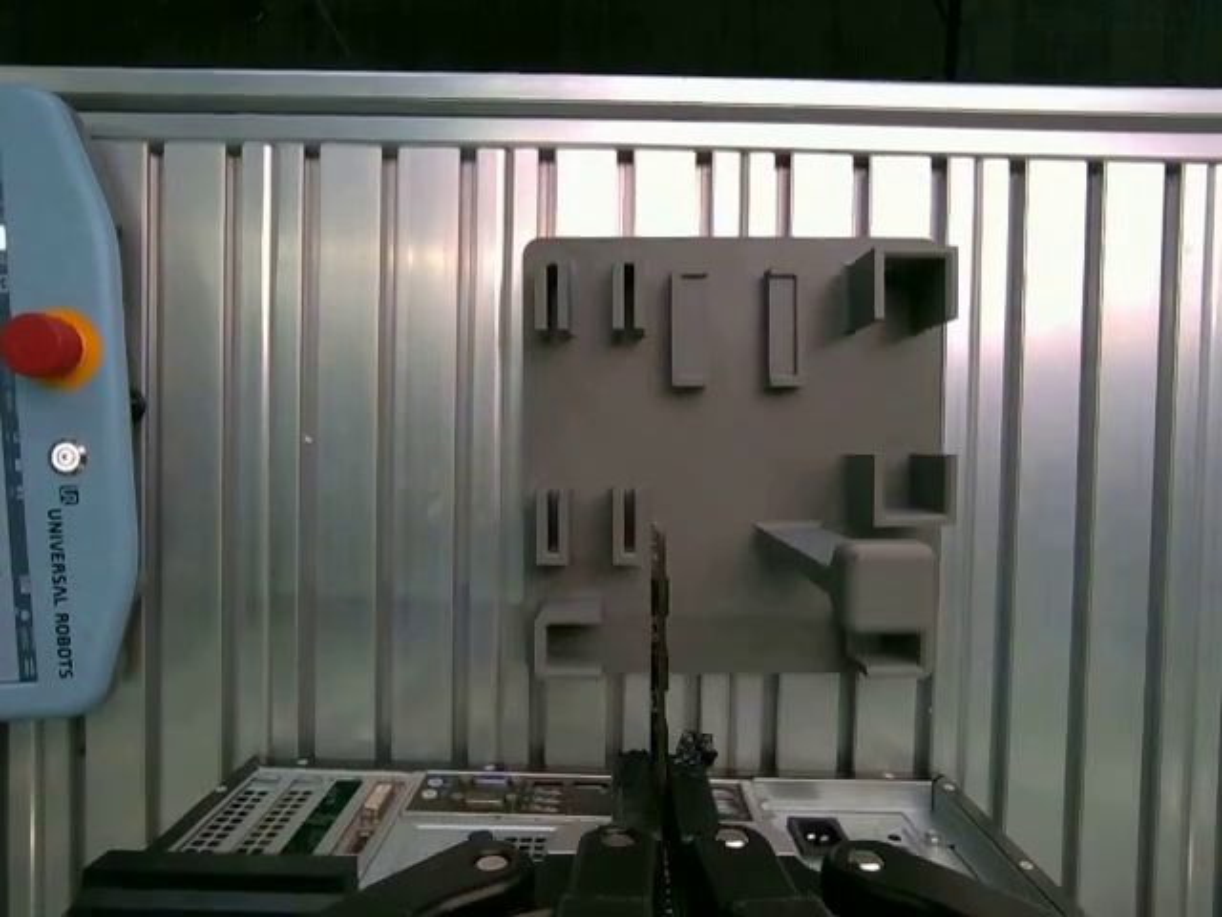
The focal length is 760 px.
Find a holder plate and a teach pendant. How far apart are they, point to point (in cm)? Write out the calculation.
Holder plate: pixel (728, 438), depth: about 37.3 cm
Teach pendant: pixel (60, 478), depth: about 34.3 cm
Gap across the image: about 31.2 cm
Depth gap = 37.3 - 34.3 = 3.0 cm
Total distance = sqrt(gap across the image^2 + depth gap^2) = sqrt(31.2^2 + 3.0^2) = 31.3 cm
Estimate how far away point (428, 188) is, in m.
0.377
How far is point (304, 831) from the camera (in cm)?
31.2
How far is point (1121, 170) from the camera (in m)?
0.378
